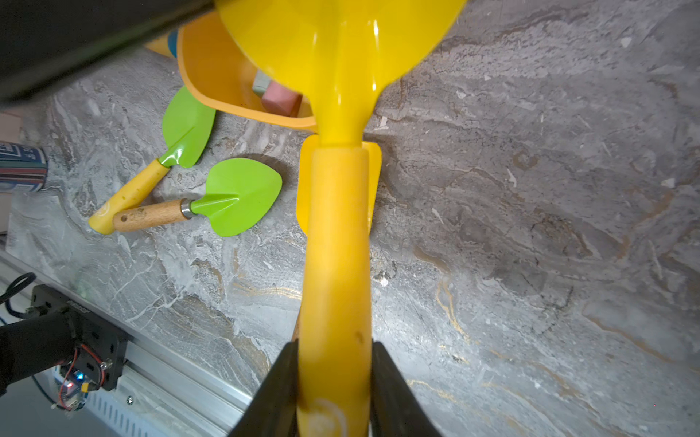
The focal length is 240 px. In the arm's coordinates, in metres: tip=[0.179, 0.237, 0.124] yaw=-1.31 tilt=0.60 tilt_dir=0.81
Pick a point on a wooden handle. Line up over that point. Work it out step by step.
Wooden handle: at (142, 217)
Where the gripper would land: (337, 354)
Offset right in the picture ~ -0.246 m
Offset up in the picture ~ 0.053 m
Picture right, in the arm's axes = (cos(yaw), sin(yaw)) = (cos(-1.31), sin(-1.31)) = (0.258, -0.966)
Picture up, in the arm's axes = (-sin(yaw), cos(yaw)) = (0.966, 0.258)
Move = offset right * picture right + offset up * picture up = -0.246 * (0.258, -0.966) + 0.053 * (0.966, 0.258) = (-0.012, 0.251) m
Goal = tip + move = (0.179, 0.237) + (-0.012, 0.251) = (0.167, 0.488) m
Length of the move = sqrt((-0.012)**2 + 0.251**2) = 0.251 m
Lined up before moving (within 0.02 m)? 0.251 >= 0.02, so no
